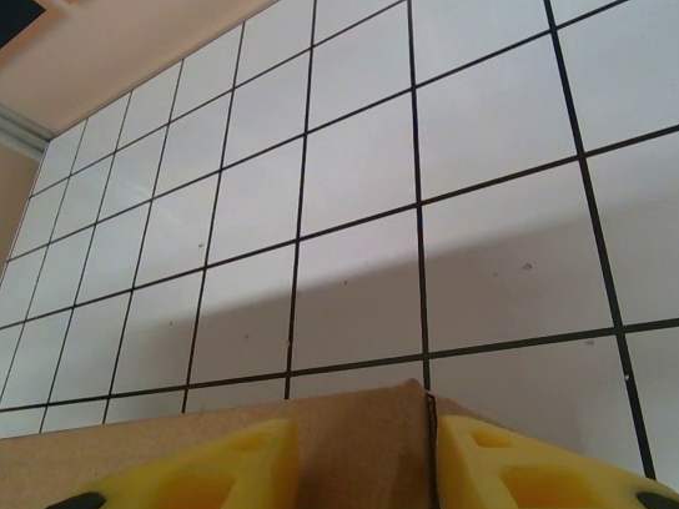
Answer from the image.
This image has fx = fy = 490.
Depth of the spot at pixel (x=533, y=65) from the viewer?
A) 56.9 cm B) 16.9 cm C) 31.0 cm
C) 31.0 cm

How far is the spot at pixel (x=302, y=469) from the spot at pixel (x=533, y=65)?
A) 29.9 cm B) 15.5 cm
A) 29.9 cm

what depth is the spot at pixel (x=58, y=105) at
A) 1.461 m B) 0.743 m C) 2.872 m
B) 0.743 m

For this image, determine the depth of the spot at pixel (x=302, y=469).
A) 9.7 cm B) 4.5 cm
A) 9.7 cm

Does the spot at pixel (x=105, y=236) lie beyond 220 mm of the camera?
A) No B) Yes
B) Yes

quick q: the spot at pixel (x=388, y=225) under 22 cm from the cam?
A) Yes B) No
B) No

